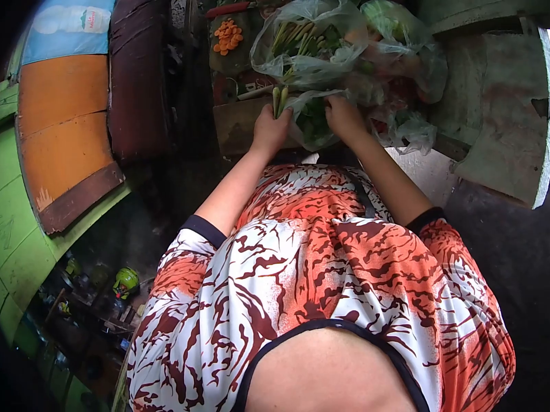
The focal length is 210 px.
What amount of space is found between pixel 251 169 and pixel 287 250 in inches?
8.54

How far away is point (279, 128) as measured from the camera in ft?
1.264

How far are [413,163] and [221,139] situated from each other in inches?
50.33

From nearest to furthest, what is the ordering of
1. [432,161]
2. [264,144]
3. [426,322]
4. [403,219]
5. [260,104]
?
[426,322], [403,219], [264,144], [260,104], [432,161]

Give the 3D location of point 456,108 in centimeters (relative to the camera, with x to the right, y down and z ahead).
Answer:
(45.1, -25.0, 34.4)

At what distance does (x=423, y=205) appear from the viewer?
311mm

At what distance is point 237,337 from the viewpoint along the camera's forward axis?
0.451 ft

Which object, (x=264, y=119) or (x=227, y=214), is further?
(x=264, y=119)

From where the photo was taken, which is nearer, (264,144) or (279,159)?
(264,144)

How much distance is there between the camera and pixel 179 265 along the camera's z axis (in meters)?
0.279

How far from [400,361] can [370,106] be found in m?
0.555

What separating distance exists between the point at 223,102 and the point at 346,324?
1.931ft

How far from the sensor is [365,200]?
0.303 metres

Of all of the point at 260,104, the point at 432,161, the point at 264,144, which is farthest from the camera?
the point at 432,161

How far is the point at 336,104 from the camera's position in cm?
39.9

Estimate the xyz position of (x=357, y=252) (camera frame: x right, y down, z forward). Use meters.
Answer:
(0.078, 0.045, 0.190)

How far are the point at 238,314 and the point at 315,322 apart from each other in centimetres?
6.3

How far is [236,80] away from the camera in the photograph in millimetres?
501

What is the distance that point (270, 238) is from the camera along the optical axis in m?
0.205

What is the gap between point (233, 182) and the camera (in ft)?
1.212

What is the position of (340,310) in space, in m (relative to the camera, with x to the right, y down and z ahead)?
(0.053, 0.090, 0.159)

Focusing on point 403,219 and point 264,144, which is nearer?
point 403,219

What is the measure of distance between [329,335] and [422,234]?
258mm
